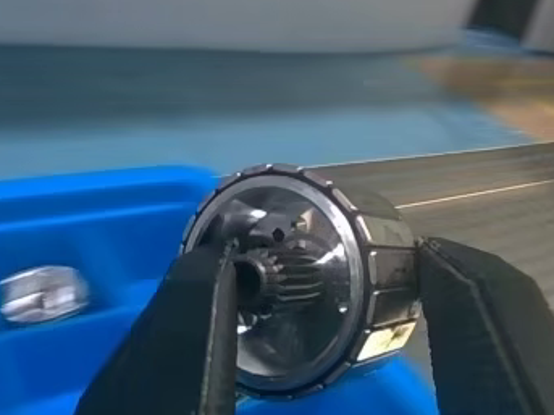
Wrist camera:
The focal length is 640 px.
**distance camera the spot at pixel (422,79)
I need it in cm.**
76.1 cm, roughly.

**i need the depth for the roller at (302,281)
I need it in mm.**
96 mm or so.

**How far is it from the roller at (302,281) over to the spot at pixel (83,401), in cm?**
It comes to 4.0 cm.

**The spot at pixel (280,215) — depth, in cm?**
It's roughly 10.3 cm from the lens.

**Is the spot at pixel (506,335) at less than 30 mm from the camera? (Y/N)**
N

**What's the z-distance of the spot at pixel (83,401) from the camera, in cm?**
Approximately 6.5 cm.

